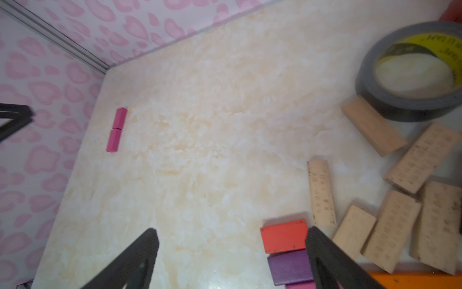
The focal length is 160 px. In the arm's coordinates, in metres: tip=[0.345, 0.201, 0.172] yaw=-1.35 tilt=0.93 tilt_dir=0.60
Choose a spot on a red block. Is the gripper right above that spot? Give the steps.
Red block: pixel (284, 236)
Where the gripper would land: (277, 224)
Offset right in the picture ≈ 0.006 m
Offset up in the picture ≈ -0.014 m
Picture right, in the arm's axes = (cos(yaw), sin(yaw)) = (cos(-1.35), sin(-1.35)) = (0.219, -0.976)
Picture up, in the arm's axes = (-sin(yaw), cos(yaw)) = (0.976, 0.219)
Move = offset right × picture right + offset up × picture up = 0.006 × (0.219, -0.976) + (-0.014) × (0.976, 0.219) = (-0.012, -0.009) m
Target = tip + move = (0.345, 0.201) + (-0.012, -0.009) = (0.333, 0.192) m
Distance to move = √((-0.012)² + (-0.009)²) = 0.015 m
Lined up (within 0.02 m)? 0.015 < 0.02, so yes
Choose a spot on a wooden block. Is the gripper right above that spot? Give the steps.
Wooden block: pixel (373, 125)
Where the gripper would land: (277, 224)
Offset right in the picture ≈ 0.128 m
Offset up in the picture ≈ 0.110 m
Picture right, in the arm's axes = (cos(yaw), sin(yaw)) = (cos(-1.35), sin(-1.35)) = (0.219, -0.976)
Picture up, in the arm's axes = (-sin(yaw), cos(yaw)) = (0.976, 0.219)
Move = offset right × picture right + offset up × picture up = 0.128 × (0.219, -0.976) + 0.110 × (0.976, 0.219) = (0.135, -0.101) m
Target = tip + move = (0.345, 0.201) + (0.135, -0.101) = (0.480, 0.100) m
Distance to move = √(0.135² + (-0.101)²) = 0.169 m
Lined up (within 0.02 m)? 0.169 ≥ 0.02, so no
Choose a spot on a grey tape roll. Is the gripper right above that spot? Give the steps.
Grey tape roll: pixel (410, 74)
Where the gripper would land: (277, 224)
Offset right in the picture ≈ 0.184 m
Offset up in the picture ≈ 0.171 m
Picture right, in the arm's axes = (cos(yaw), sin(yaw)) = (cos(-1.35), sin(-1.35)) = (0.219, -0.976)
Picture up, in the arm's axes = (-sin(yaw), cos(yaw)) = (0.976, 0.219)
Move = offset right × picture right + offset up × picture up = 0.184 × (0.219, -0.976) + 0.171 × (0.976, 0.219) = (0.207, -0.142) m
Target = tip + move = (0.345, 0.201) + (0.207, -0.142) = (0.552, 0.059) m
Distance to move = √(0.207² + (-0.142)²) = 0.251 m
Lined up (within 0.02 m)? 0.251 ≥ 0.02, so no
